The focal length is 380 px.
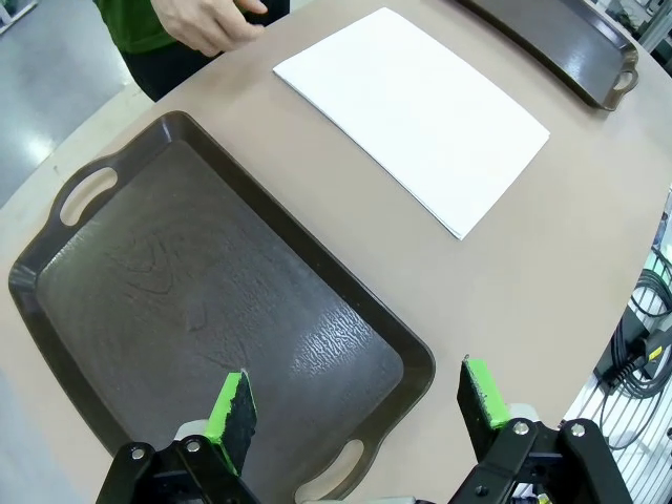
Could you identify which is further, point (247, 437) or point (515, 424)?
point (247, 437)

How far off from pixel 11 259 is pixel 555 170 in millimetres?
685

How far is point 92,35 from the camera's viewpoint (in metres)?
1.57

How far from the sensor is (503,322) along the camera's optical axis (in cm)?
36.4

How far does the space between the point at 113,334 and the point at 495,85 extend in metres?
0.55

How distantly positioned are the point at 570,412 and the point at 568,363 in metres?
0.20

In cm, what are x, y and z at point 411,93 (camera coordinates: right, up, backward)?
(9.3, 19.9, -42.9)

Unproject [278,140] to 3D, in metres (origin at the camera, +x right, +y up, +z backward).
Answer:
(-0.061, 0.128, -0.399)

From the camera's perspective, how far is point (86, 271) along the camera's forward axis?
0.34m

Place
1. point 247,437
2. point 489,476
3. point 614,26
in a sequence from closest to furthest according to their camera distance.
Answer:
point 489,476, point 247,437, point 614,26

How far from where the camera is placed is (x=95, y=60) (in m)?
1.52

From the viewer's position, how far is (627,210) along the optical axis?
1.364ft

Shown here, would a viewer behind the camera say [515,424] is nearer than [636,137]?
Yes

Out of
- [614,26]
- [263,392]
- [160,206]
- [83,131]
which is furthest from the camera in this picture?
[83,131]

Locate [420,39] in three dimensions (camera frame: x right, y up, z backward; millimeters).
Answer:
(118, 301, -458)

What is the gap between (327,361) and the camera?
1.111 feet

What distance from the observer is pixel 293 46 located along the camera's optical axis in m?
0.44

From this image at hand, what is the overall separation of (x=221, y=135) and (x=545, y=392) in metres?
0.45

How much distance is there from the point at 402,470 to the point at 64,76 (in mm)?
2224

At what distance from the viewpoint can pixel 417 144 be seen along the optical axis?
0.41 meters

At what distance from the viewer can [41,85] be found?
1463 millimetres

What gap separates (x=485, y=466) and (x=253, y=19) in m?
0.71
